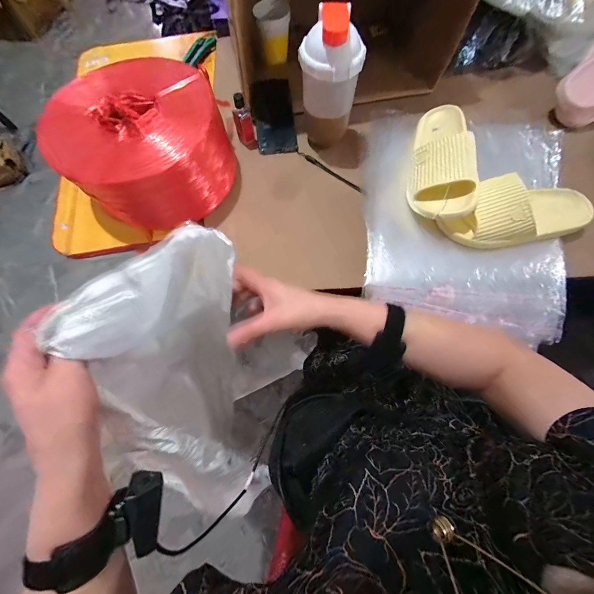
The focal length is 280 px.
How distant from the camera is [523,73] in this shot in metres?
0.695

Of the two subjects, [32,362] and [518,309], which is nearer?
[32,362]

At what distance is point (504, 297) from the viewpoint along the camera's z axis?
44.8cm

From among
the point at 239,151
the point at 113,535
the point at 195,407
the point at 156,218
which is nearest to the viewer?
the point at 113,535

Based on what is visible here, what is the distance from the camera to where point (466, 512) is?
190mm

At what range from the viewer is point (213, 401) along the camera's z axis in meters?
0.458

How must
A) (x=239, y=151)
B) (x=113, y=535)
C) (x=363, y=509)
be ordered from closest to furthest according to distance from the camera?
(x=363, y=509) < (x=113, y=535) < (x=239, y=151)

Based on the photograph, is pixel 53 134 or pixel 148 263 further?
pixel 53 134

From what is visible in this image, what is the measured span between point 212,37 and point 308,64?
1.430ft

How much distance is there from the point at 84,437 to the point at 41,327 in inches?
3.96

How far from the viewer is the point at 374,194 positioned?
50.9 cm

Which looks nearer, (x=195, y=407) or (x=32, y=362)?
(x=32, y=362)

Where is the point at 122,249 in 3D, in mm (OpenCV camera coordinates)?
(-317, -87, 517)

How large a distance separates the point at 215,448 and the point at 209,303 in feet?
0.782

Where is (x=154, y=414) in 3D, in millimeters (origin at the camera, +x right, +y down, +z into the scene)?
(-227, 188, 452)

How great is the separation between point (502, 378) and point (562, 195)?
16.29 inches

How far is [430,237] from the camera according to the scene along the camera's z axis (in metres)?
0.475

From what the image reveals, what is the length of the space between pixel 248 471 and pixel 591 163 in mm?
916

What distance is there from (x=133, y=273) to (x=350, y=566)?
25.1cm

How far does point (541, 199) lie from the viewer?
20.41 inches

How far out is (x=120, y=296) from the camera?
0.236 metres

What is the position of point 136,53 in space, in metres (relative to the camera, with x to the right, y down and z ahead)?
(-0.400, -0.609, 0.708)

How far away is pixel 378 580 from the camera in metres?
0.160
